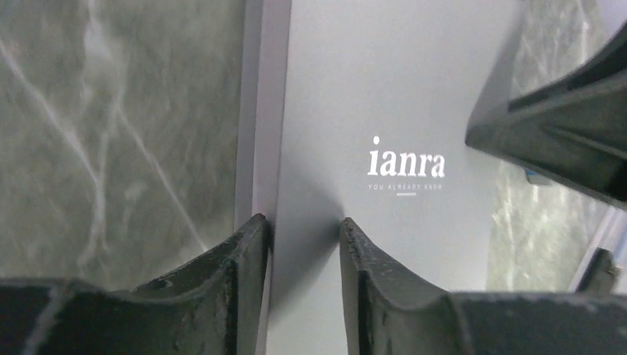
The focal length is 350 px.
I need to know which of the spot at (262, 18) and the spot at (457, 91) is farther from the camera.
The spot at (457, 91).
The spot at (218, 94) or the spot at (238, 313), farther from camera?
The farther one is the spot at (218, 94).
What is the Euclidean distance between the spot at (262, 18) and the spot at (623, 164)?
Approximately 18.9 centimeters.
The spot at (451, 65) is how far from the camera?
It's roughly 17.3 centimeters from the lens.
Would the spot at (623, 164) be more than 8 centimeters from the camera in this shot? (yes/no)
yes
